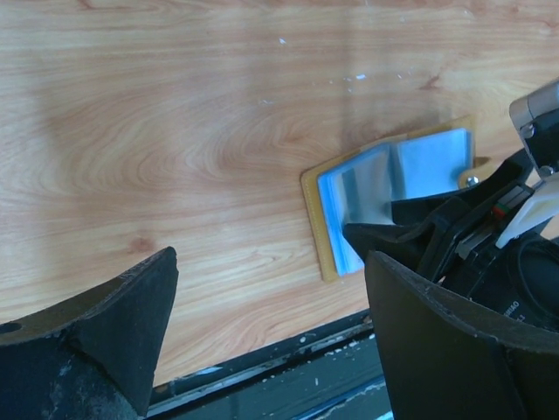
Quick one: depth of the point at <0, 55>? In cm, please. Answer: 18.3 centimeters
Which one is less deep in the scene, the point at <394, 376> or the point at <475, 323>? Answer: the point at <475, 323>
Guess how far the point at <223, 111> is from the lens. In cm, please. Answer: 24.3 centimeters
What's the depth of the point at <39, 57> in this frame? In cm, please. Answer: 19.1 centimeters
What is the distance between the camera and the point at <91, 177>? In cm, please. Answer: 21.8 centimeters
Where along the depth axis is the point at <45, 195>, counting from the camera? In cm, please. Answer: 21.0 centimeters
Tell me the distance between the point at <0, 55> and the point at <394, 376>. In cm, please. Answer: 22.5 centimeters
